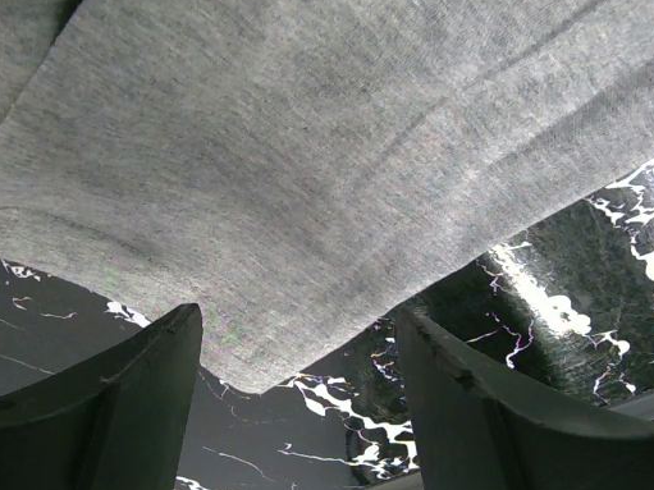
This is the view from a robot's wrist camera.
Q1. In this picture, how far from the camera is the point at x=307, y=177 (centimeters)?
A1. 14.7 cm

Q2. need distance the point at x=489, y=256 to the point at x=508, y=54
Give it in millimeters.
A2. 68 mm

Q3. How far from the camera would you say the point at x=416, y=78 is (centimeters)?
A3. 12.8 cm

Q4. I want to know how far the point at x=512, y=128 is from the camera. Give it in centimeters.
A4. 13.8 cm

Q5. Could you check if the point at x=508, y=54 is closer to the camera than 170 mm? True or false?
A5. true

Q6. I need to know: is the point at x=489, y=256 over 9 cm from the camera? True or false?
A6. true

